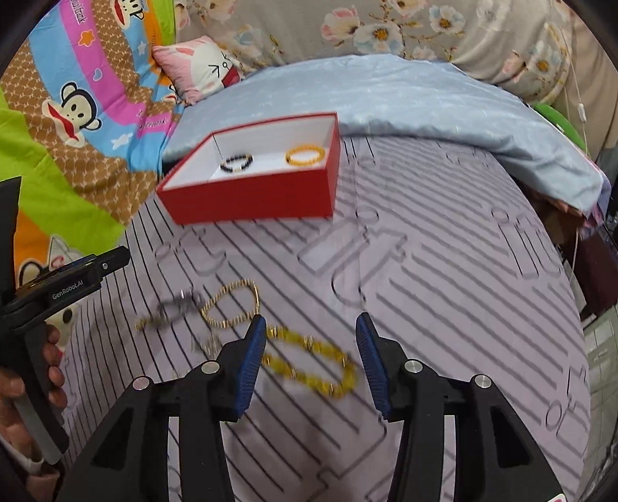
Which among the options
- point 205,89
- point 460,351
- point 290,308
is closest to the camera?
point 460,351

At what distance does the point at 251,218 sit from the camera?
0.286 meters

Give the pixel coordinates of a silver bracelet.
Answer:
[172, 309]

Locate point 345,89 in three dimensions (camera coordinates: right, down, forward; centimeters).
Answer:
(9.6, -42.8, 53.6)

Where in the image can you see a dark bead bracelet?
[236,162]

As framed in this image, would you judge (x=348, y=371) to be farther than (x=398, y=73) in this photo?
No

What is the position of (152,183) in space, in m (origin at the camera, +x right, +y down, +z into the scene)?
(-0.349, -0.153, 0.447)

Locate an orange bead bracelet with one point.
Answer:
[302,155]

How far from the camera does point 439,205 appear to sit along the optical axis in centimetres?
25.8

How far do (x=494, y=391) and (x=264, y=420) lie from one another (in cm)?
15.9

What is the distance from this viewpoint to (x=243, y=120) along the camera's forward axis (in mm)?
461

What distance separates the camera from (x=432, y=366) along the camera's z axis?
154 mm

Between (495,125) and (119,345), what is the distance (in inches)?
29.57

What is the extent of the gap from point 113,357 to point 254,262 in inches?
8.32

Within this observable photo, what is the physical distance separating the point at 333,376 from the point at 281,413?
49mm

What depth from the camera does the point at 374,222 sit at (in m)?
0.256

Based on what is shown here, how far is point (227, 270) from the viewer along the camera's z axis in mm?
247

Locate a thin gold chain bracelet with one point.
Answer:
(231,303)

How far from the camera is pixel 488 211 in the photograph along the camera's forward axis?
239 millimetres

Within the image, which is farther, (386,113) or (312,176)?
(386,113)

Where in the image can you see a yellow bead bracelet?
(309, 362)

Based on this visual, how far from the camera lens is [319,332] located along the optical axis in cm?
19.1
